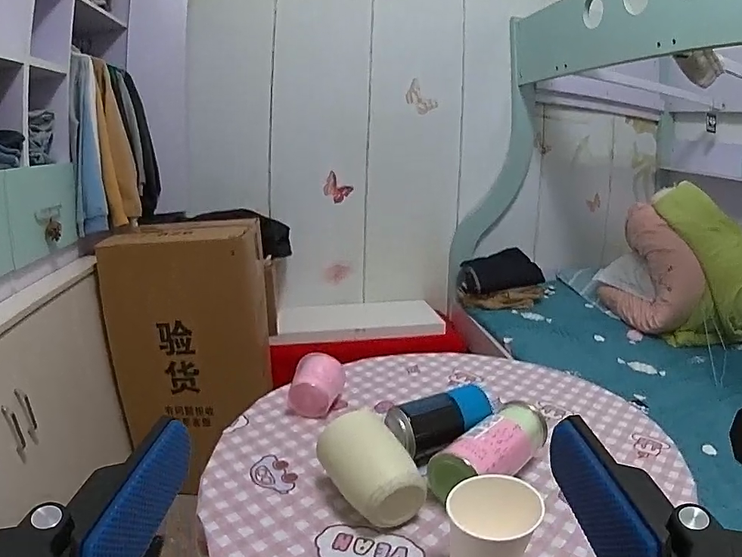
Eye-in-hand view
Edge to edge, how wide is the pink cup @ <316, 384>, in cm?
Around 6.2 cm across.

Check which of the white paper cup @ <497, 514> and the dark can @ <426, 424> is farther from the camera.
The dark can is the more distant one.

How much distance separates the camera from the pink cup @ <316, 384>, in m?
0.574 m from the camera.

